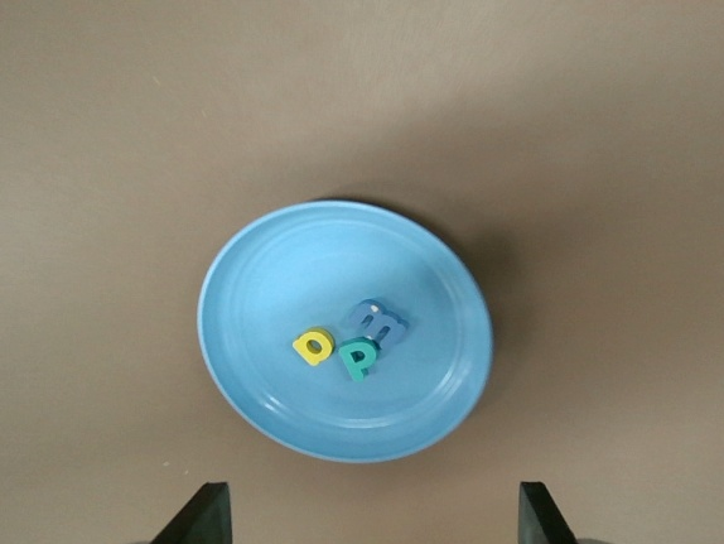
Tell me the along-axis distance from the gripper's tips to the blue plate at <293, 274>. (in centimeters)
17.1 centimeters
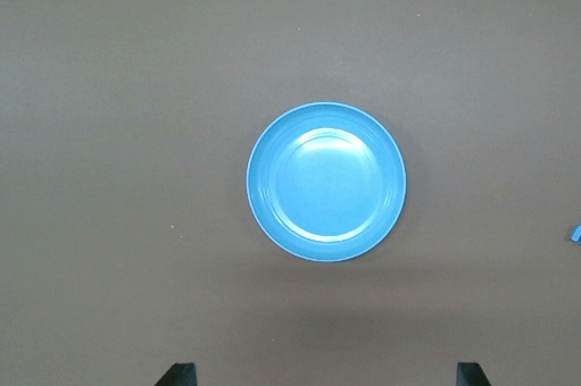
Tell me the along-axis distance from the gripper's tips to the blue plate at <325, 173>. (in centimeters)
40.5 centimeters
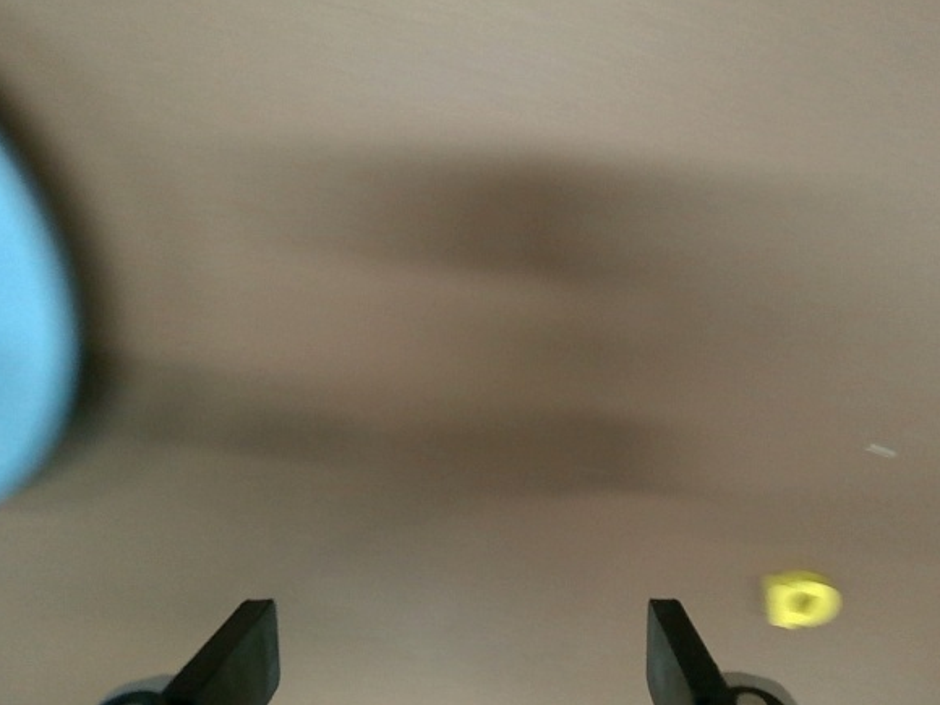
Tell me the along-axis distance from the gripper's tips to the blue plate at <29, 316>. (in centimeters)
4.5 centimeters
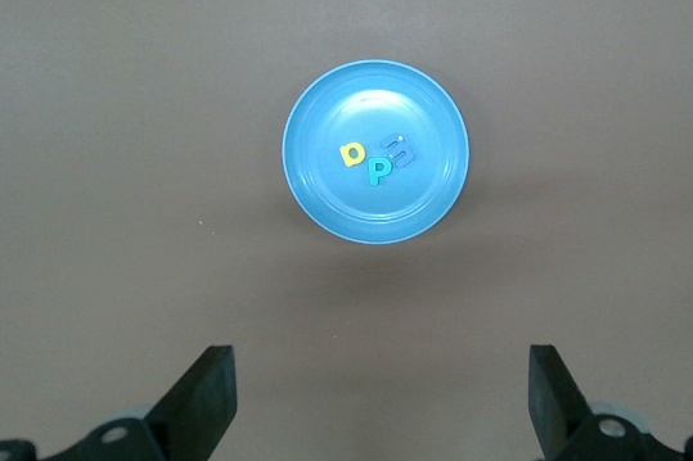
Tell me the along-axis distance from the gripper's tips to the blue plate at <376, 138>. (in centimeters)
38.8 centimeters
